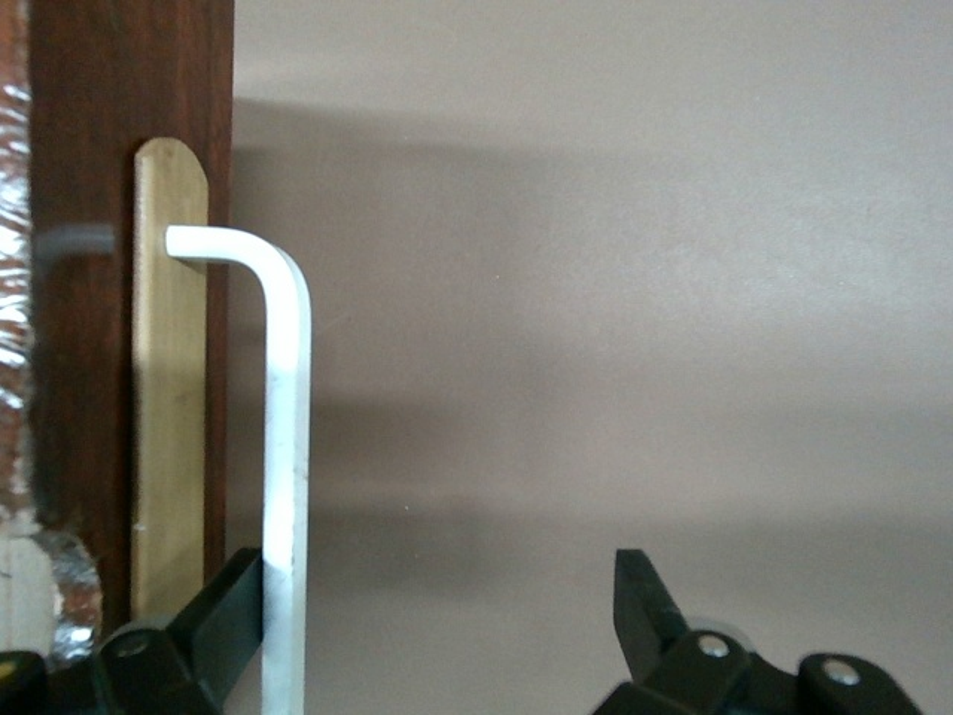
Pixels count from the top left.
### does the tool need to go right to center on the handle at (x=282, y=447)
no

### Quick one: in the hand's frame, is the handle at (x=282, y=447) up or down from the tool line, and how far?
45 mm up

